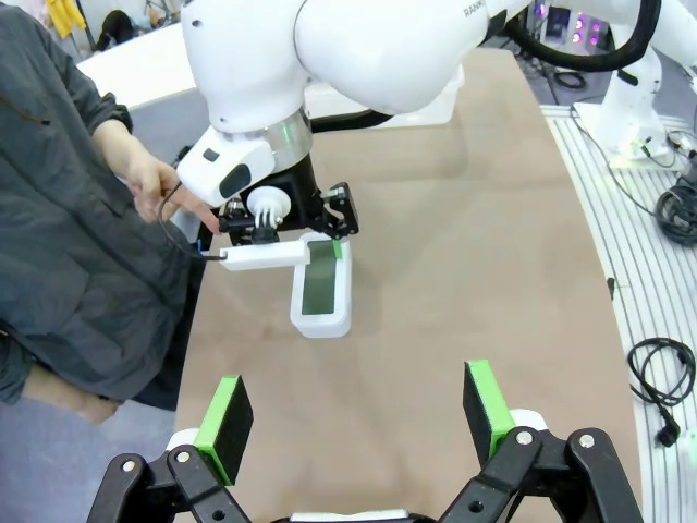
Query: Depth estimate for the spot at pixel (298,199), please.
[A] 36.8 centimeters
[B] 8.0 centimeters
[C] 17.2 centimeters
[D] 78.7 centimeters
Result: A
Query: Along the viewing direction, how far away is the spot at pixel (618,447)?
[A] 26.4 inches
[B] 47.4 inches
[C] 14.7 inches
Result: C
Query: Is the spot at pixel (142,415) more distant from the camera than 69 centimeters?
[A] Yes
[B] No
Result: A
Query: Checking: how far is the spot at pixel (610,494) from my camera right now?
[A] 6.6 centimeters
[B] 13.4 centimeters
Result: A
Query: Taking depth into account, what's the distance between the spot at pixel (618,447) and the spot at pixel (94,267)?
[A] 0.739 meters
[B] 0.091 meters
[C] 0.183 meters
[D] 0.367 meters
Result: A
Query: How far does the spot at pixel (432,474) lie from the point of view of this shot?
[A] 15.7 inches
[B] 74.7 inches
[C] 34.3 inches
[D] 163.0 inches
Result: A
